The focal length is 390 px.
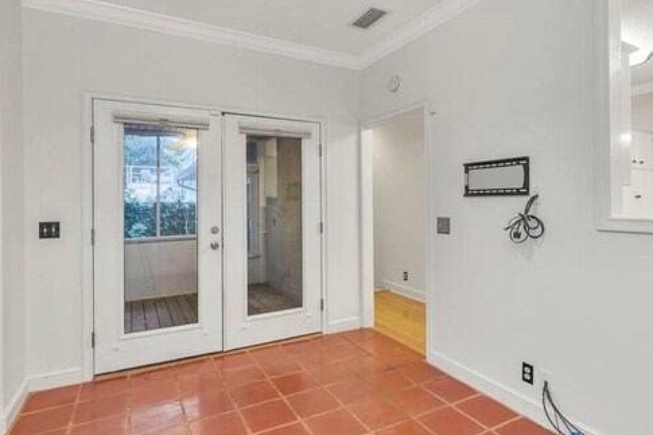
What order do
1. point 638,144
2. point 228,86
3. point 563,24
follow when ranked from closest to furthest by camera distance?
point 563,24, point 228,86, point 638,144

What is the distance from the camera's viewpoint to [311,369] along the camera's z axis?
298 centimetres

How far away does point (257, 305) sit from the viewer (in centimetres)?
351

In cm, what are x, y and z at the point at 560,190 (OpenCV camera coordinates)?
(129, -15, 208)

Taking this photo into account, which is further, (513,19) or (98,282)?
(98,282)

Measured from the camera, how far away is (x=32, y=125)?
8.84 ft

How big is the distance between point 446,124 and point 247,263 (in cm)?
202

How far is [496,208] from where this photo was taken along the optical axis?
247cm

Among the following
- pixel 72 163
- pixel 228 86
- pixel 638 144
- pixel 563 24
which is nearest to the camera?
pixel 563 24

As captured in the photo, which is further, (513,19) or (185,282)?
(185,282)

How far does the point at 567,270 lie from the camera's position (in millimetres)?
2055

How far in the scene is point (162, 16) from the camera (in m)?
3.03

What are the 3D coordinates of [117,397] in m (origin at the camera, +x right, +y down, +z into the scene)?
(-1.38, 1.20, 2.60)

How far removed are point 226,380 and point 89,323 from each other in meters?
1.08

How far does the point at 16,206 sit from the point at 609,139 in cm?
342

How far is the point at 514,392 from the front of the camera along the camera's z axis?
2336 millimetres

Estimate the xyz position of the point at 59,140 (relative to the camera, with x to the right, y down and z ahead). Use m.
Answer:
(-1.85, -0.53, 2.77)

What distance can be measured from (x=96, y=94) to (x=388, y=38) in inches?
92.7

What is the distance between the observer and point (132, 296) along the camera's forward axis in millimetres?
3043

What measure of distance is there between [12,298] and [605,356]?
3.38m

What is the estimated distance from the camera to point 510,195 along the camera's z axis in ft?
7.75

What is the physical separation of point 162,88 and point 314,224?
1.70 metres

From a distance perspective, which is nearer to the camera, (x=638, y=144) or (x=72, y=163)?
(x=72, y=163)
